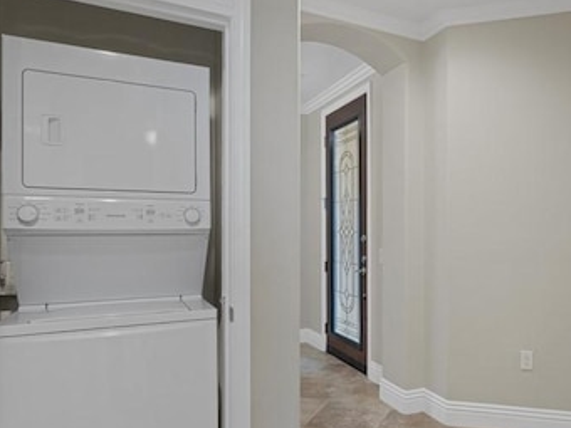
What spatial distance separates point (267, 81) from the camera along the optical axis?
6.29ft

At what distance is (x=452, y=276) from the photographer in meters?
2.94

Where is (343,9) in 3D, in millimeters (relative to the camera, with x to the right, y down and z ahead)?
(378, -1255, 3018)

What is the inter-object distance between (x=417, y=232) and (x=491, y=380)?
1055 millimetres

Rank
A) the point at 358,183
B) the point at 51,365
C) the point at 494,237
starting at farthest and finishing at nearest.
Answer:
the point at 358,183 > the point at 494,237 > the point at 51,365

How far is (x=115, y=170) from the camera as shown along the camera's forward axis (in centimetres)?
185

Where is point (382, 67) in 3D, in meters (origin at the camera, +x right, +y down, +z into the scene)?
(0.71, -1.04, 3.43)

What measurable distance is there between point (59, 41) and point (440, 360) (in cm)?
264

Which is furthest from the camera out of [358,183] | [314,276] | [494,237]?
[314,276]

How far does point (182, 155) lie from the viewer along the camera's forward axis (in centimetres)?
194

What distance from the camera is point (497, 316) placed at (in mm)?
2832

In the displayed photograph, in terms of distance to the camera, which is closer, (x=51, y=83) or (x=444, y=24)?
(x=51, y=83)

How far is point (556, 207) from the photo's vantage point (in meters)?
2.70

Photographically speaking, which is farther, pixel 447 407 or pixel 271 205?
pixel 447 407

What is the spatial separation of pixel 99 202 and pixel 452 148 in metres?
2.07

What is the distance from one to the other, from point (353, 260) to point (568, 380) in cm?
211

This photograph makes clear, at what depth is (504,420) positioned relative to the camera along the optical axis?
2.77 meters

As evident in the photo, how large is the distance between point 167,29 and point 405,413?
264 cm

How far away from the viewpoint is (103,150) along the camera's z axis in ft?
6.03

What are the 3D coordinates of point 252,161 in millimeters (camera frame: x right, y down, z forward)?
(-106, -192, 1880)

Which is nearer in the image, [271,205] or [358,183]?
[271,205]

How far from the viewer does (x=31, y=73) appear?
1778 millimetres

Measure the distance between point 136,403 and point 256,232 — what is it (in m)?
0.71
